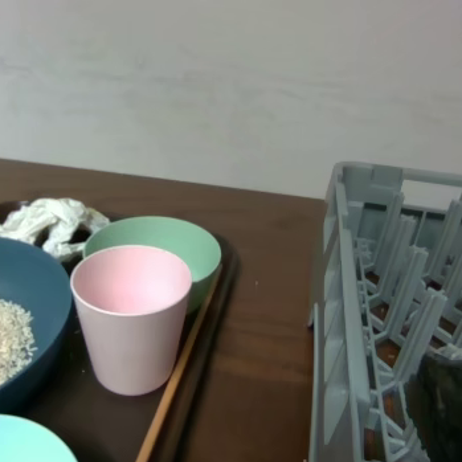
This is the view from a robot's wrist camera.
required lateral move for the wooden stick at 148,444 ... left
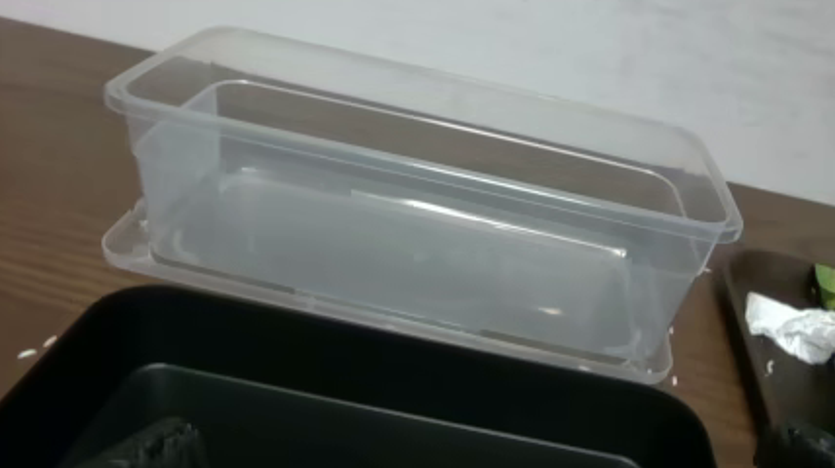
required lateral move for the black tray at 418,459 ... left
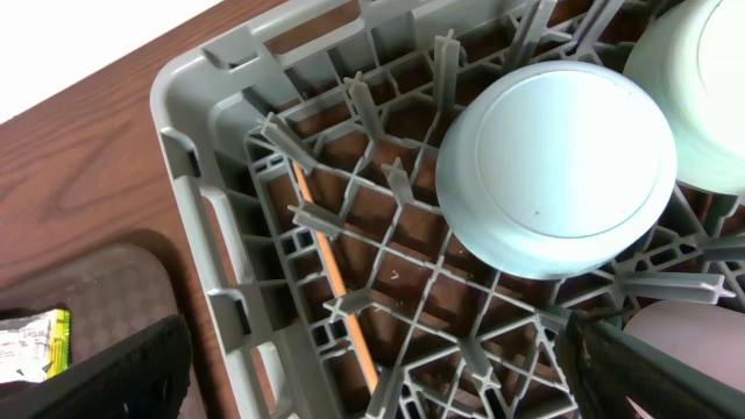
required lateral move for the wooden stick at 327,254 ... left
